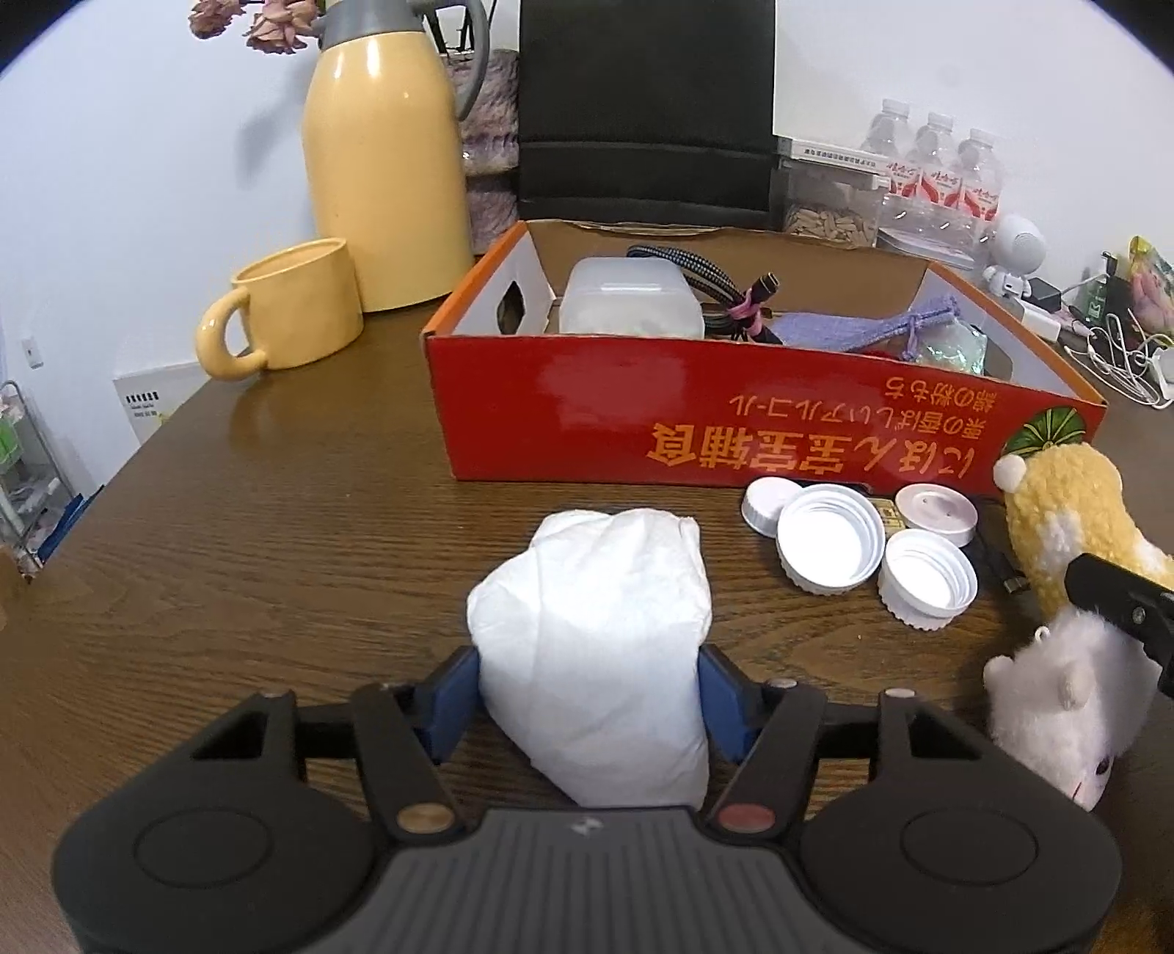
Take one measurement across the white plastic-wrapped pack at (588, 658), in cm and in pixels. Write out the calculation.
Physical size ~ 5.5 cm
Opposite edges: (480, 658), (696, 658)
Apparent size = 696 - 480 = 216 px
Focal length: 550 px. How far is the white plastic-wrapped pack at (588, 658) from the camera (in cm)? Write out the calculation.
Depth = focal length * physical size / apparent size = 550 * 5.5 / 216 = 14.0 cm
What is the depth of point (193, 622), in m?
0.183
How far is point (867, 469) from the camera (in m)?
0.219
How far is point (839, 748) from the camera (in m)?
0.089
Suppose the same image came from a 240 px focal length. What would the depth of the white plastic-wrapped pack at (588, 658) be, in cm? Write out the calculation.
Depth = focal length * physical size / apparent size = 240 * 5.5 / 216 = 6.1 cm
